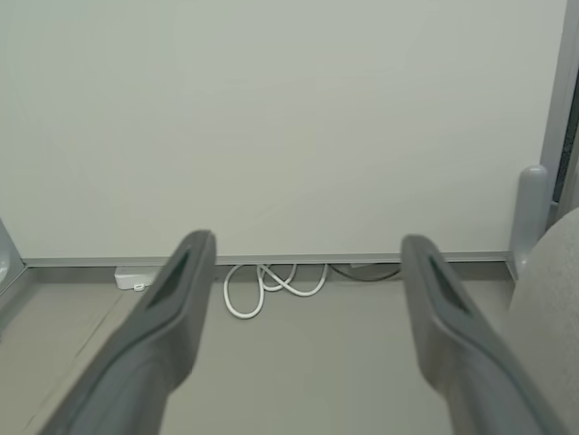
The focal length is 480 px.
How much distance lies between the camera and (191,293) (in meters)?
0.089

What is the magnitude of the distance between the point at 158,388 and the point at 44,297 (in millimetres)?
1024

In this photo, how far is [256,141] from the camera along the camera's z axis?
0.744 meters

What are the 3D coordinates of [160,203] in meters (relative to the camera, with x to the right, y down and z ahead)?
(-0.225, -0.025, 0.836)

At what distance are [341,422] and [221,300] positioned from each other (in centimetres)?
34.7

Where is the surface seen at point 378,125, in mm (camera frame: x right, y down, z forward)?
(133, -138, 701)

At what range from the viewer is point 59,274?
1.031 m

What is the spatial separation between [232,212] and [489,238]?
44.4 cm

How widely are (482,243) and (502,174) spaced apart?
0.133 metres

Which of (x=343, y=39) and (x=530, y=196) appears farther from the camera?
(x=530, y=196)

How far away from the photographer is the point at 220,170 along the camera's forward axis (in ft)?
2.570

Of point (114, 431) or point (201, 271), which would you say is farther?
point (201, 271)

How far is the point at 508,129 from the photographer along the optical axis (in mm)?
677

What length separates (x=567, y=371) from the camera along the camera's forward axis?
347 mm

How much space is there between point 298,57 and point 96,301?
24.34 inches

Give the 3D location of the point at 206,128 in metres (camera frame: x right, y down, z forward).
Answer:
(-0.129, -0.140, 0.745)

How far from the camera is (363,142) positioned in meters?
0.720

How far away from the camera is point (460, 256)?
0.815m

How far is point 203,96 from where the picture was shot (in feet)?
2.351

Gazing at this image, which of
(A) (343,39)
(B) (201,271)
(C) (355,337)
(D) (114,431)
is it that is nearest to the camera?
(D) (114,431)

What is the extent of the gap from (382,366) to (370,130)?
0.364m

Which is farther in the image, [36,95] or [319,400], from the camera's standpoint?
[36,95]

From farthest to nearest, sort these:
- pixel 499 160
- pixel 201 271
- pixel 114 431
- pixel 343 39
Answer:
pixel 499 160 > pixel 343 39 > pixel 201 271 > pixel 114 431
